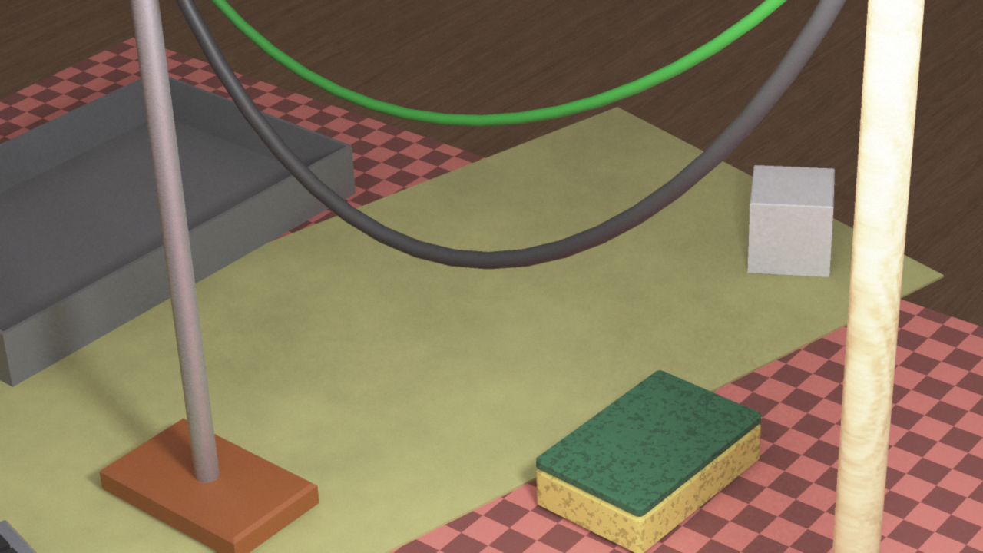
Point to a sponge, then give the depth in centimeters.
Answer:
(648, 460), 101.9 centimeters

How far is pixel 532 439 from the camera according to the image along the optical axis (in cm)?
108.8

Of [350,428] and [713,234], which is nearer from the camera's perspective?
[350,428]

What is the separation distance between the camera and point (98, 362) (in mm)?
1167

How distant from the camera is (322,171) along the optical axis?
51.01 inches

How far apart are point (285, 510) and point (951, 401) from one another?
365 millimetres

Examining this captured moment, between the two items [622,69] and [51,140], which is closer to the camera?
[51,140]

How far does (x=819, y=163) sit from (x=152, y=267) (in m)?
1.70

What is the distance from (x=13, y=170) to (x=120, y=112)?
0.09 meters

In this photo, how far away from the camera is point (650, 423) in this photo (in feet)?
3.43

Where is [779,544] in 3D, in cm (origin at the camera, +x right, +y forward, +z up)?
(14.2, 100.8, -13.2)

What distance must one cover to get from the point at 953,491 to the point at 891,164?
1.329ft

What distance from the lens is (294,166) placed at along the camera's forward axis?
887 millimetres

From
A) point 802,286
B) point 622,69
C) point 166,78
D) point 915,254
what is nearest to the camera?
point 166,78

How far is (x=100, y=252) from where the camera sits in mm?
1268

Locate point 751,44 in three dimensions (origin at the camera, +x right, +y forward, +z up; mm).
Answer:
(394, 3106, 351)

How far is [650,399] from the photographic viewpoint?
1064 mm

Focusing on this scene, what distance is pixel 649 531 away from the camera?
99.8 cm
